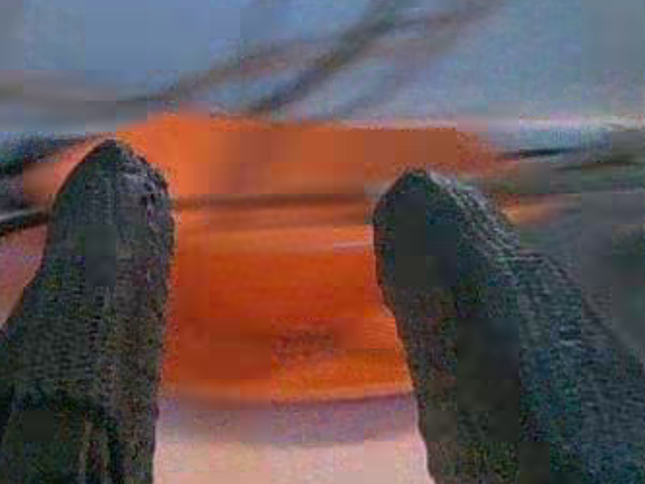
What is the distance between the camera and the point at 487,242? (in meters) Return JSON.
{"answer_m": 0.084}
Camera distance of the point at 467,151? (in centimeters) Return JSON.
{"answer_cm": 37.5}
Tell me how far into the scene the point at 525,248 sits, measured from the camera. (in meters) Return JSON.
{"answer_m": 0.083}
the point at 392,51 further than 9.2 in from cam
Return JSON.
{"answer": true}
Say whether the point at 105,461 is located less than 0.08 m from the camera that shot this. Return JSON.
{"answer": true}
